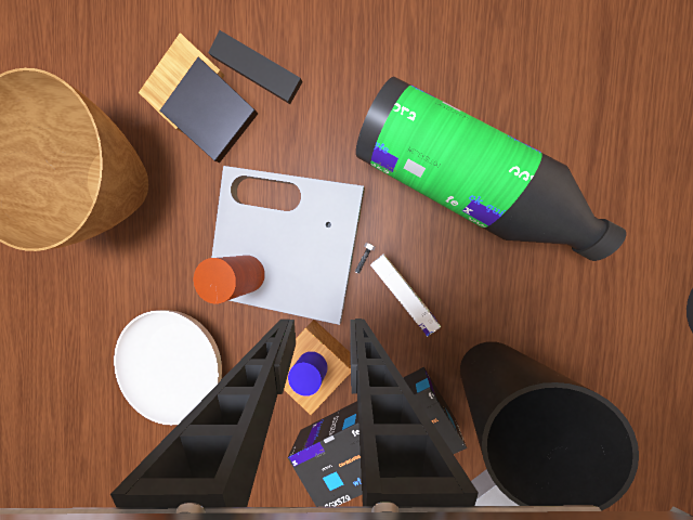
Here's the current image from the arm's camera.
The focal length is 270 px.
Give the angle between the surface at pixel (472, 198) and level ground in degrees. 48
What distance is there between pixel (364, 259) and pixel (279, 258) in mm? 85
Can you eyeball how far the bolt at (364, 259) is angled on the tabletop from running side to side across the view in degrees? 64
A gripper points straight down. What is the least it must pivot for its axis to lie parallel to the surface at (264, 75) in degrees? 90
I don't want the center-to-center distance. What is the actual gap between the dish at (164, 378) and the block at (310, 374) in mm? 56
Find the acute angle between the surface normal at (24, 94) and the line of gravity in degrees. 73
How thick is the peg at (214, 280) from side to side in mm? 39
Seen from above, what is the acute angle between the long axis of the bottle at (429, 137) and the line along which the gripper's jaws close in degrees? 31
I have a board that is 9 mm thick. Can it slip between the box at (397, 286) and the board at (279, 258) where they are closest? yep
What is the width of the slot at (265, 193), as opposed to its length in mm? 29
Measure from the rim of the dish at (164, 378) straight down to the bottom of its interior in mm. 21
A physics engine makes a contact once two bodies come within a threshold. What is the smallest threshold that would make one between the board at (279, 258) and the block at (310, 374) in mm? 4
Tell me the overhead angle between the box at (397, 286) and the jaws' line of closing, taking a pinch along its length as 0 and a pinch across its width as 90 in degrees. 51
